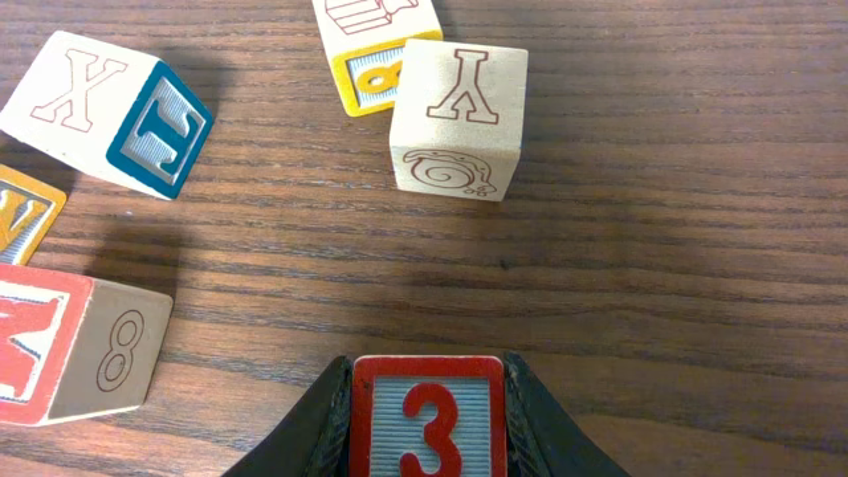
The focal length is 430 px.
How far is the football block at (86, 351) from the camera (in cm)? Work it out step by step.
Physical span ≈ 3.0 cm
Endpoints: (86, 277), (86, 416)
Apparent span = 416 - 277 = 139 px
Depth = focal length · physical span / apparent span = 430 · 3.0 / 139 = 9.3 cm
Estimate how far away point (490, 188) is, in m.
0.114
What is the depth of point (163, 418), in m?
0.110
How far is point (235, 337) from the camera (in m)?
0.115
